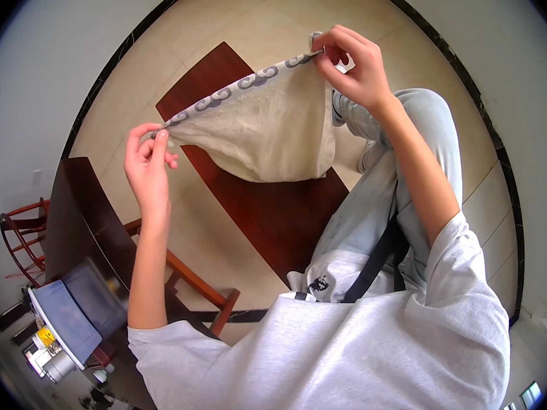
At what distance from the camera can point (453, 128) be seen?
0.804ft

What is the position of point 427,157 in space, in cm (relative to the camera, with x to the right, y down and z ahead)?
(21.9, -6.8, 23.6)

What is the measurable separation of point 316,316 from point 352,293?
0.303 feet

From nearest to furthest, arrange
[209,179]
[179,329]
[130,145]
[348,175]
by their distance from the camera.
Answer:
[130,145], [179,329], [209,179], [348,175]

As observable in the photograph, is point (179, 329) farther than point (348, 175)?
No

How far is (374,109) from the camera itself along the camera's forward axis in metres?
0.236

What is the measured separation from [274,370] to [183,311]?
27.3 cm

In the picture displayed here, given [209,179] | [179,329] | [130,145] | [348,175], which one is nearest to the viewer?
[130,145]

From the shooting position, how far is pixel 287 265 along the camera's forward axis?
556mm

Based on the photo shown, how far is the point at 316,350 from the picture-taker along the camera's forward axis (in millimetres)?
245

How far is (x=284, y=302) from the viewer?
312mm

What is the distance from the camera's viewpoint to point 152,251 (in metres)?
0.256

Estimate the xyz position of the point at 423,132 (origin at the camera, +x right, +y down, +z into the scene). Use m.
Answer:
(0.240, -0.117, 0.261)

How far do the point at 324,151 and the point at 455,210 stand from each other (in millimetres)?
295

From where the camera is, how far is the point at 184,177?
1084 mm

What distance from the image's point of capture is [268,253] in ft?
1.852

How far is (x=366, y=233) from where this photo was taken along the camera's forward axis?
0.364 metres

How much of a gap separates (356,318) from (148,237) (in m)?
0.307

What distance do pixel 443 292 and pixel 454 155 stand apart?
8.75 inches

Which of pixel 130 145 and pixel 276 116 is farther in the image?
pixel 276 116

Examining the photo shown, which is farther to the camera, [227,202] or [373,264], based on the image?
[227,202]

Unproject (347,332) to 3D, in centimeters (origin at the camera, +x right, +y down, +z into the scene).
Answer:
(9.6, 16.8, 22.8)

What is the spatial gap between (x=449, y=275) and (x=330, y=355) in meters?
0.189
